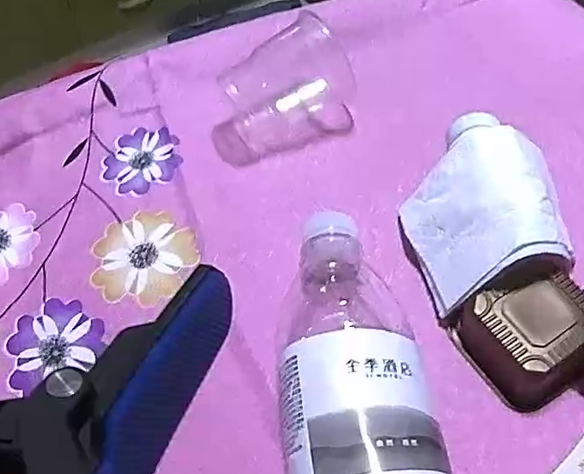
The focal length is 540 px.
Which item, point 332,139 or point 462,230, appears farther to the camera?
point 332,139

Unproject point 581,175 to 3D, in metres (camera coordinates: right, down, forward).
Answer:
(0.197, -0.038, 0.328)

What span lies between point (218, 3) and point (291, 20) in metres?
1.59

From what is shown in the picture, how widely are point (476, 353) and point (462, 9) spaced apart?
1.135 feet

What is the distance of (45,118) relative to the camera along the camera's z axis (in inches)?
16.20

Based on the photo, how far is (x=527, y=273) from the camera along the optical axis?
25.6 centimetres

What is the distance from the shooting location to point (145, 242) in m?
0.34

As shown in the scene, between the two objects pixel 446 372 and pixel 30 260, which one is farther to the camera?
pixel 30 260

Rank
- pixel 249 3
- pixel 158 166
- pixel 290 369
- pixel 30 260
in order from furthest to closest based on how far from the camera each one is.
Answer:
pixel 249 3, pixel 158 166, pixel 30 260, pixel 290 369

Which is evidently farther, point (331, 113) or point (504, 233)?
point (331, 113)

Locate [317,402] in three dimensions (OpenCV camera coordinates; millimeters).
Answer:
(7, 66, 208)

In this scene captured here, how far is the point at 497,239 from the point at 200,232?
181 mm

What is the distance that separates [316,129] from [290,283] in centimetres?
13.1

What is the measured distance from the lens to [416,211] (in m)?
0.31

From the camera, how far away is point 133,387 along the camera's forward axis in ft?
0.28

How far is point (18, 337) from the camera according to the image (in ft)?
0.99

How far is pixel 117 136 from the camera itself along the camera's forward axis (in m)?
0.40

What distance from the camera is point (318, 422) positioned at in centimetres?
20.3

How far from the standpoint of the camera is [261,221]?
34.0cm

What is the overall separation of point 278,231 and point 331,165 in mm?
64

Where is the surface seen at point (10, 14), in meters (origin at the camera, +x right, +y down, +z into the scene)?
(-0.980, -0.644, 1.498)

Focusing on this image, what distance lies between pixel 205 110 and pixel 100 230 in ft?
0.42

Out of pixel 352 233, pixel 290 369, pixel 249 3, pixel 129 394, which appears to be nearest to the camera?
pixel 129 394
